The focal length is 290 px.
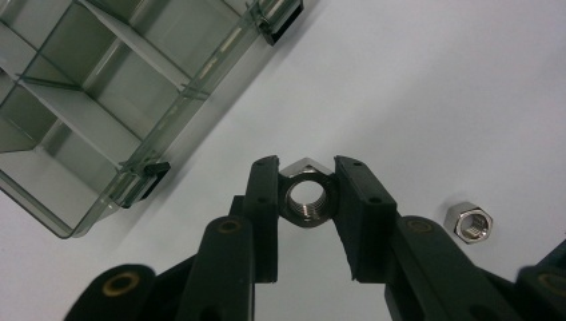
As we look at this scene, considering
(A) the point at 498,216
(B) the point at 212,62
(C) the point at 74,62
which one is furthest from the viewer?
(A) the point at 498,216

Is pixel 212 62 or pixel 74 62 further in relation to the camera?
pixel 74 62

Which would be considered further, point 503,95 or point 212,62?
point 503,95

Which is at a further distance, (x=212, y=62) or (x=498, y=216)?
(x=498, y=216)

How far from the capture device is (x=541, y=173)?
174 mm

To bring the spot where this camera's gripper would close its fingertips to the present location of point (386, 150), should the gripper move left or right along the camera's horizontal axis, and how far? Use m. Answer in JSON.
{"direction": "right", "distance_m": 0.053}

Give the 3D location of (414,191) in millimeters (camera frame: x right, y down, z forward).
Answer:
(81, 19, 178)

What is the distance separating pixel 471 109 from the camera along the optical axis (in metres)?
0.17

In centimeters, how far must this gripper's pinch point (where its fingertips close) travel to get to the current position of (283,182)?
2.0

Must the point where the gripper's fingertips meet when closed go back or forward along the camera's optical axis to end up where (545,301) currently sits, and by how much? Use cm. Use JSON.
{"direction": "back", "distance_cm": 6.4}

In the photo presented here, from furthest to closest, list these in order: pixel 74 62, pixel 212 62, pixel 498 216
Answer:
pixel 498 216, pixel 74 62, pixel 212 62

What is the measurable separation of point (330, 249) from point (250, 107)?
102 mm

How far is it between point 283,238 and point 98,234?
0.402 ft

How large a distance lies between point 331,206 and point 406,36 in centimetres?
12.5

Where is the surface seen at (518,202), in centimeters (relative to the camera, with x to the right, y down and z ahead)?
(14.5, 2.6, 17.7)

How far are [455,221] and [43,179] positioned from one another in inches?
9.36

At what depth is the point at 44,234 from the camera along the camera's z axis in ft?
0.63

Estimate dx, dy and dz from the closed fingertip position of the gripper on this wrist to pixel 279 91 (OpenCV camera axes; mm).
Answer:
(-11, -48, 59)

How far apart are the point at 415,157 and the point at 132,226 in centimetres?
18.5

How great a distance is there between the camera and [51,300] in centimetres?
19.7

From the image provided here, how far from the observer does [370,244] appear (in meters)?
0.07

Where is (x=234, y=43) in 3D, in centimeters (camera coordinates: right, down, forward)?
(-2.3, -5.4, 13.5)

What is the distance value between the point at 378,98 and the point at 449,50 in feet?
0.16

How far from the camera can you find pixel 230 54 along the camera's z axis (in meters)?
0.14

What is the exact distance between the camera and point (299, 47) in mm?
169

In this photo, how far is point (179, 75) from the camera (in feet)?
0.50

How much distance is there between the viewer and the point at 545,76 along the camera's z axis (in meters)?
0.17
